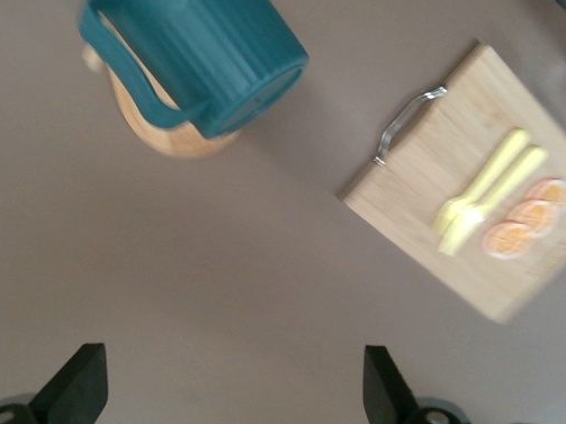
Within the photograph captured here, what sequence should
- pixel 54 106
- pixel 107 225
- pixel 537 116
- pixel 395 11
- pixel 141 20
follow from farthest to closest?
pixel 537 116 > pixel 107 225 > pixel 395 11 > pixel 54 106 > pixel 141 20

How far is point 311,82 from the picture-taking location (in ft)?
1.58

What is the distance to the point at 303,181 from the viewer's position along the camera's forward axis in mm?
528

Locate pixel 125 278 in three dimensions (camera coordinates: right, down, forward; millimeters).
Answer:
(-196, 82, 533)

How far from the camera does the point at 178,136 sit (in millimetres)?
467

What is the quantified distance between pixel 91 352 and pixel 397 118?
45.2cm

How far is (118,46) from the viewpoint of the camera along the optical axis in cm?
21.0

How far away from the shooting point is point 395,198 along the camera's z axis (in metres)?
0.54

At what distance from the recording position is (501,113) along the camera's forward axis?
525 millimetres

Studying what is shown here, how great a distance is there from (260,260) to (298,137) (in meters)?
0.16

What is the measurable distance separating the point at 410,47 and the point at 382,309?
0.35m

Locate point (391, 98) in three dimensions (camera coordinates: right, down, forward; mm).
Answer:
(124, -131, 507)

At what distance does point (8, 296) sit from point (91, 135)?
0.759 ft

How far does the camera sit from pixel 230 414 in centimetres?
65.6

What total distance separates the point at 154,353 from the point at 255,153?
30.9 centimetres

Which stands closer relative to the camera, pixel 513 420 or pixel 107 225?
pixel 107 225

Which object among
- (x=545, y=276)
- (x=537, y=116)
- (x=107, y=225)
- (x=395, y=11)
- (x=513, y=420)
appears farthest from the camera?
(x=513, y=420)

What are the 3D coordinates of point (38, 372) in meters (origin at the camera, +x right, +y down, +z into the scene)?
(-0.325, 0.214, 0.563)

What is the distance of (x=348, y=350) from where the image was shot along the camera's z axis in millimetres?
648

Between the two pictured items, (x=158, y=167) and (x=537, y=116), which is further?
(x=537, y=116)

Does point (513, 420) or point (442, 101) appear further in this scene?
point (513, 420)

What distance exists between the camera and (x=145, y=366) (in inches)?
23.28

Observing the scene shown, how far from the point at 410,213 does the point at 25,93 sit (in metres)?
0.46
